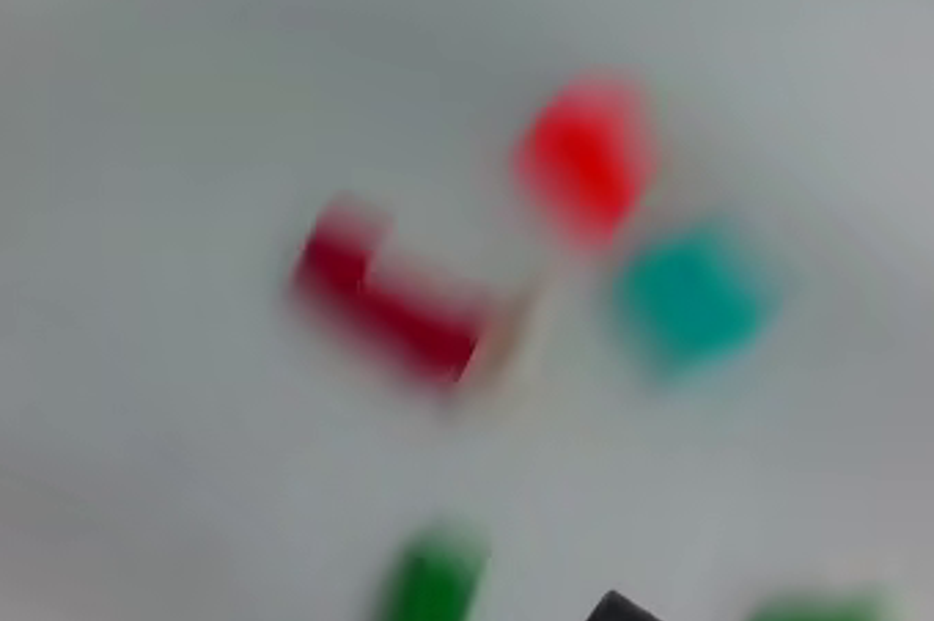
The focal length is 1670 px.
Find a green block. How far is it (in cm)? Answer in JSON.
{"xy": [435, 581], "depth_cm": 34.3}
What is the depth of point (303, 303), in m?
0.388
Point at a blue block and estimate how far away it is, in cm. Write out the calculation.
Location: (690, 292)
Opposite edges: (651, 242), (730, 351)
Span in pixels = √((730 − 651)² + (351 − 242)²) = 135 px
True span ≈ 3.5 cm
Distance = focal length × true span / span in pixels = 1670 × 3.5 / 135 = 43.3 cm
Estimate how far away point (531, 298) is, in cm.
40.6
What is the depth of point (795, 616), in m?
0.370
